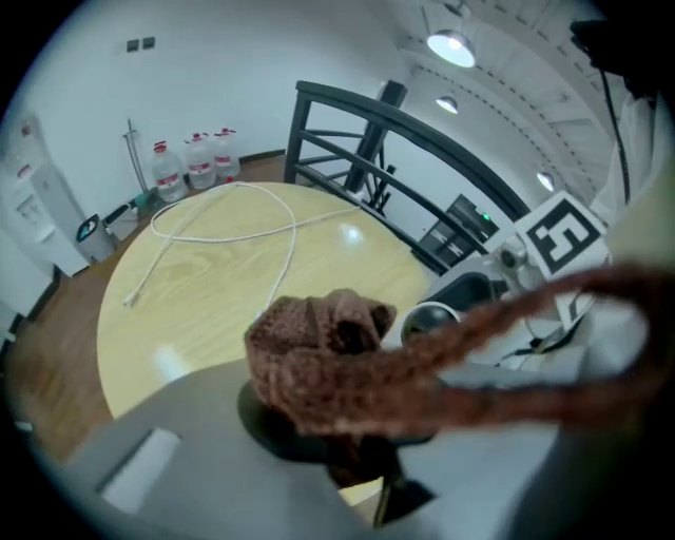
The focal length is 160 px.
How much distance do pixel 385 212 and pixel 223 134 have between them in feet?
11.186

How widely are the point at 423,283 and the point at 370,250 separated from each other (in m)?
0.127

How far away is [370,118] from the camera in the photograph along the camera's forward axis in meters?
0.411

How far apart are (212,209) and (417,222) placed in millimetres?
3940

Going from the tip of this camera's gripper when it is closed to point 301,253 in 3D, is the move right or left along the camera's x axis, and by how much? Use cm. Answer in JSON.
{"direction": "left", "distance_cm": 6.7}

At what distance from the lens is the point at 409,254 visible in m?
0.340

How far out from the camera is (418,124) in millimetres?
351

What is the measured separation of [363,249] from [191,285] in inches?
10.96

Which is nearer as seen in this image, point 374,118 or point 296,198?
point 296,198

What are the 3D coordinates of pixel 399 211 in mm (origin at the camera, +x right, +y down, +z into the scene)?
(1421, -1251, 3502)

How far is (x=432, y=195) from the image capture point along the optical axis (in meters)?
3.055

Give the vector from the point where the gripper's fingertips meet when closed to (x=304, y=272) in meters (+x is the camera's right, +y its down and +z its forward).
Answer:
(-0.058, -0.042, 0.119)

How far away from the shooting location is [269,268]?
21.4 cm

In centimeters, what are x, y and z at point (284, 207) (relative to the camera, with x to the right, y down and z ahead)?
(-10.8, -11.5, 29.8)

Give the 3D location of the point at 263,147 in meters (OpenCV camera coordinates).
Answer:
(-0.884, -1.382, 1.515)

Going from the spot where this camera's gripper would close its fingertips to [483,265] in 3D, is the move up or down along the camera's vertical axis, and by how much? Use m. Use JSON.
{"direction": "up", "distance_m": 0.053}

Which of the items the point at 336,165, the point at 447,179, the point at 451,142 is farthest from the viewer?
the point at 447,179

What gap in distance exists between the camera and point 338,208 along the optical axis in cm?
35.5

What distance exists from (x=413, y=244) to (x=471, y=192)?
11.691ft

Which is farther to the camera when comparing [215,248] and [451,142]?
[451,142]

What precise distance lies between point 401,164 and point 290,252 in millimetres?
3709

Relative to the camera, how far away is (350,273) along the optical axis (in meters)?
0.254

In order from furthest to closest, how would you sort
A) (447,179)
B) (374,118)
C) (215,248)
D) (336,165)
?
(447,179), (336,165), (374,118), (215,248)

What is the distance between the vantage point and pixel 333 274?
0.243 metres

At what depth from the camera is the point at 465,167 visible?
0.358 meters

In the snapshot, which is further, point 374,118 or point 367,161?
point 367,161

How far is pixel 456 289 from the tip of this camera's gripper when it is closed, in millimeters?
137
